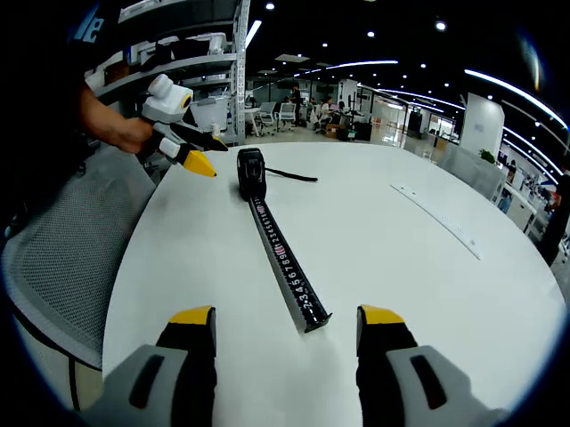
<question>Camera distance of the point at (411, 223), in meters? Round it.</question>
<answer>0.30</answer>
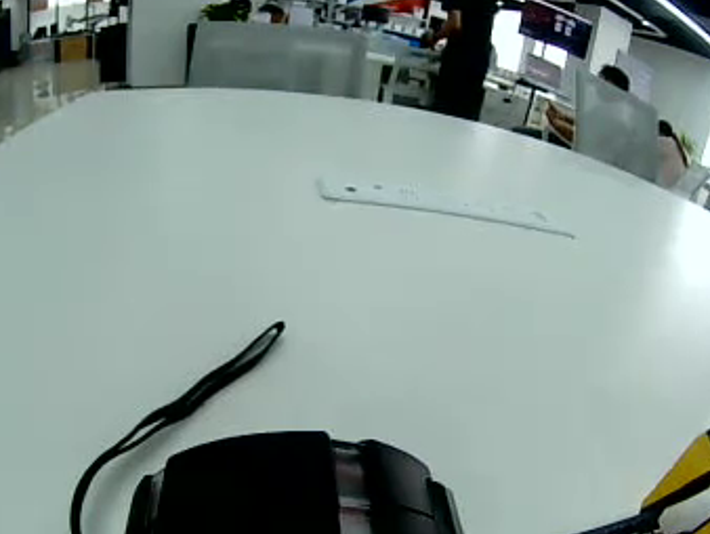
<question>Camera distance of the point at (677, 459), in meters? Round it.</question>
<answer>0.21</answer>
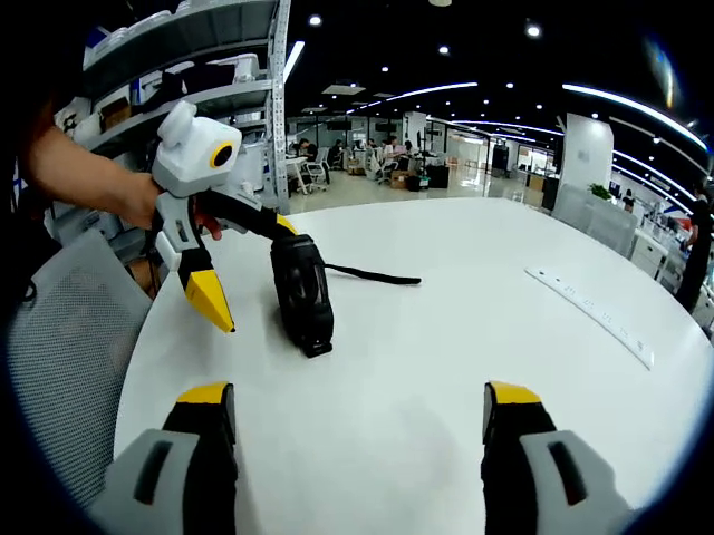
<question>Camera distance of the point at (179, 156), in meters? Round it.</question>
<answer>0.13</answer>
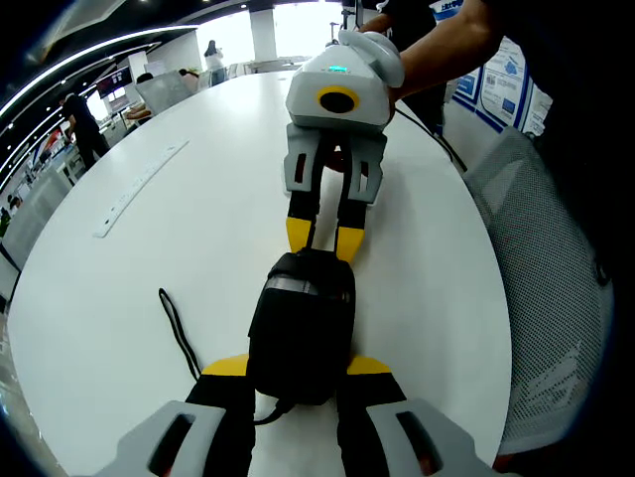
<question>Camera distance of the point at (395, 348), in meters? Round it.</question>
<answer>0.15</answer>
